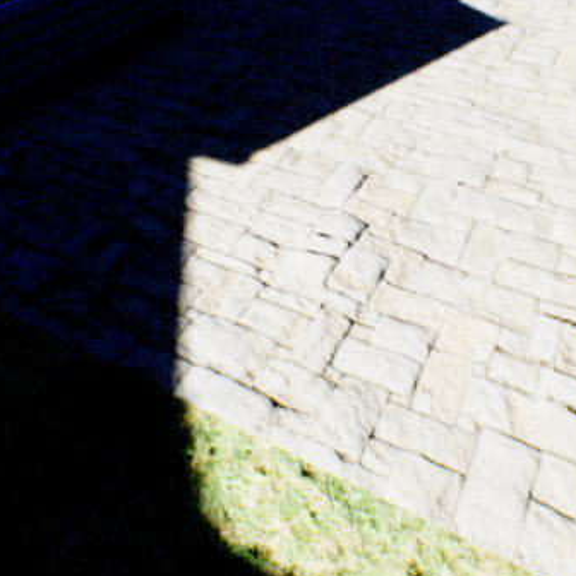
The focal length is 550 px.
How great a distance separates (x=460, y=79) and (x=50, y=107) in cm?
459

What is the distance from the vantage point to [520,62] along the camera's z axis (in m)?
6.21

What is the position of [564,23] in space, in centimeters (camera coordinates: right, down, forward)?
(394, -376, 696)

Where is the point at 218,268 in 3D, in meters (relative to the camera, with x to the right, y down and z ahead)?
(-0.50, -0.17, 4.21)

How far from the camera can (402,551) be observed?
2852 mm

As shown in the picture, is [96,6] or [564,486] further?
[96,6]

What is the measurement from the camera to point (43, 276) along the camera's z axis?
168 inches

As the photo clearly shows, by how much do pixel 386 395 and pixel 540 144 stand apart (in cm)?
321

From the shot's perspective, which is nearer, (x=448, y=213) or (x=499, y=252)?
(x=499, y=252)

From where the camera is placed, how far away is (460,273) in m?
3.99

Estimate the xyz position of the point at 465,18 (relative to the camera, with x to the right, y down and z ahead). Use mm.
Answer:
(2558, -3901, 7218)

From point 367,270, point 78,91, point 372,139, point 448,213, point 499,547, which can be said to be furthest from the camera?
point 78,91

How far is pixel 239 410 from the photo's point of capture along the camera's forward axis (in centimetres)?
342

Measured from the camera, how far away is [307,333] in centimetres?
375

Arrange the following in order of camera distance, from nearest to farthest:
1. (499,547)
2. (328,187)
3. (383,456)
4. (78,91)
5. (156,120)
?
(499,547), (383,456), (328,187), (156,120), (78,91)

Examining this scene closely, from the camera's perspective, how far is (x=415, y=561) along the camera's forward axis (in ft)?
9.23

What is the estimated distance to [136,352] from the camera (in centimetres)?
376

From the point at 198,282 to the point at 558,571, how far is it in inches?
109

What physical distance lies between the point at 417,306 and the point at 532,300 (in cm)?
82

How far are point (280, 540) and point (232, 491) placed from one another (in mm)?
359

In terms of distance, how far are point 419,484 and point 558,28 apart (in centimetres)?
673

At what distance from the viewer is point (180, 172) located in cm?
505

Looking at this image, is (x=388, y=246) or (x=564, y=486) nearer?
(x=564, y=486)
